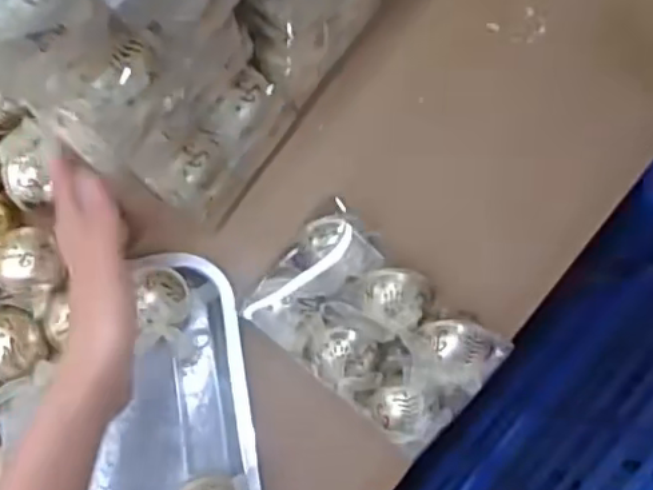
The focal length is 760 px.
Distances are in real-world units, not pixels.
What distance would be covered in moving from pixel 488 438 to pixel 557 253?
1.645ft

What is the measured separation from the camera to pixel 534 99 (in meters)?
0.629

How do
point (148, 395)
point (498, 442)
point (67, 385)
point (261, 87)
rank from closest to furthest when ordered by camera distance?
point (67, 385) → point (261, 87) → point (148, 395) → point (498, 442)

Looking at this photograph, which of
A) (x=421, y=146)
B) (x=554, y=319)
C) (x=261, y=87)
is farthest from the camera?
(x=554, y=319)

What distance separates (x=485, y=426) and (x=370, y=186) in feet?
1.820

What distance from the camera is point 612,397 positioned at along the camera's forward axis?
2.714 ft

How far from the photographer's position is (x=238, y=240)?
2.099 ft

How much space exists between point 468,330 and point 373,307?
70 millimetres

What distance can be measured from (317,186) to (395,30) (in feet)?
0.460

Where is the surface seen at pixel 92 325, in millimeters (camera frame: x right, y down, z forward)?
(-127, 43, 399)

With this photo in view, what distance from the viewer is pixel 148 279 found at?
1.803 ft

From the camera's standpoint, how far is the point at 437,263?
0.649m

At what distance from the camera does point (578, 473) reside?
756mm

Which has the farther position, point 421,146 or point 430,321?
point 421,146

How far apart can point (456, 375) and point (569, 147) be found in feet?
0.668

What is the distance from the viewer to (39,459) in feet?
1.212

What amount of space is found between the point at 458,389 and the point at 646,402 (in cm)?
29.8

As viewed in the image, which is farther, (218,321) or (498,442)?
(498,442)

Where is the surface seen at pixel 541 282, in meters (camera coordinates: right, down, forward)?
(0.164, 0.031, 0.616)

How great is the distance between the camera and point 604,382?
869 millimetres

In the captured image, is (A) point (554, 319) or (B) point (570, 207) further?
(A) point (554, 319)

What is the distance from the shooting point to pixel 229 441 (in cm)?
57.9

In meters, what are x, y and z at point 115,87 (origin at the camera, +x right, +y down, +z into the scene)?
(-0.096, -0.071, 0.341)
